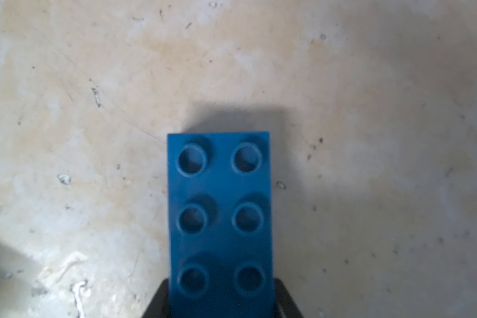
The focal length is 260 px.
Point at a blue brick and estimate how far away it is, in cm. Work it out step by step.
Pixel: (219, 164)
Endpoints: (170, 246), (271, 245)
Apparent size = sqrt((271 - 170)^2 + (246 - 245)^2) = 101 px
Actual size: about 3.1 cm
Distance from the camera = focal length * actual size / apparent size = 260 * 3.1 / 101 = 8.0 cm
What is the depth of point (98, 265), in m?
0.097
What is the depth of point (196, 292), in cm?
7.7
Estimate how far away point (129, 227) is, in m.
0.098
